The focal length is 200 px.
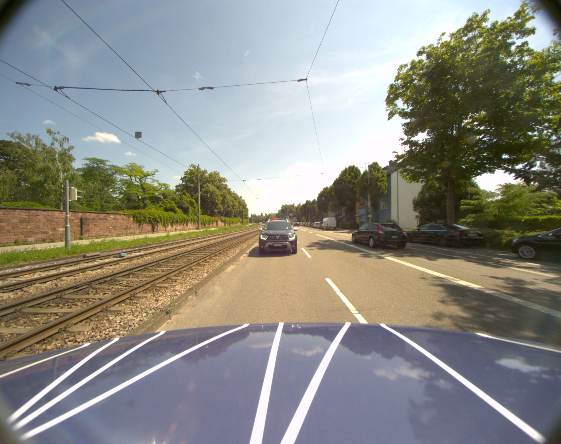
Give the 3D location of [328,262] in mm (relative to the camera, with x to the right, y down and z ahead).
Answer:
(1820, 1487, 7689)

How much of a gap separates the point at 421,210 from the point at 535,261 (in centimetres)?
1608

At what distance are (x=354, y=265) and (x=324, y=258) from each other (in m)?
1.64

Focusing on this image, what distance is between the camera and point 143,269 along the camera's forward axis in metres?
6.71

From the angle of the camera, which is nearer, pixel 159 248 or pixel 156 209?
pixel 159 248

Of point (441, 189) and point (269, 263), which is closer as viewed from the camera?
point (269, 263)

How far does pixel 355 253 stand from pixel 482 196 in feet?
50.9

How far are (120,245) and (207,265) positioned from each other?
23.2ft

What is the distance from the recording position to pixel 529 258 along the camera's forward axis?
778 cm

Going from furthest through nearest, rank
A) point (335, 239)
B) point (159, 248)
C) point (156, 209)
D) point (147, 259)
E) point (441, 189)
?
point (156, 209) → point (441, 189) → point (335, 239) → point (159, 248) → point (147, 259)

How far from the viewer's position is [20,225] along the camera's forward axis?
1093 cm

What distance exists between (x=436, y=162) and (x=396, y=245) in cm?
858

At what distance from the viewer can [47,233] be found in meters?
12.1

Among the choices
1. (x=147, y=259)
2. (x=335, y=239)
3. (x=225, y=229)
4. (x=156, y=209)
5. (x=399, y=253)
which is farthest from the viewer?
(x=225, y=229)

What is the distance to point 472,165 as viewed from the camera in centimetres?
1434

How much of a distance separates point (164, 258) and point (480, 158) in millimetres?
20960

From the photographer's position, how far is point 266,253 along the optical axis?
8748 mm

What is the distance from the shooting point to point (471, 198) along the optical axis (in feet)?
62.1

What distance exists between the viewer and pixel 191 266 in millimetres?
7195

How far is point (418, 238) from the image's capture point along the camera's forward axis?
881 centimetres

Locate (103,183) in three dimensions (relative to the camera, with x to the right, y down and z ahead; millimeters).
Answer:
(-50581, -11552, 55978)

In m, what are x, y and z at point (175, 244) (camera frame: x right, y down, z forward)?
(-7.73, 1.50, 14.38)

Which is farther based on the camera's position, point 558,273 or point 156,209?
point 156,209
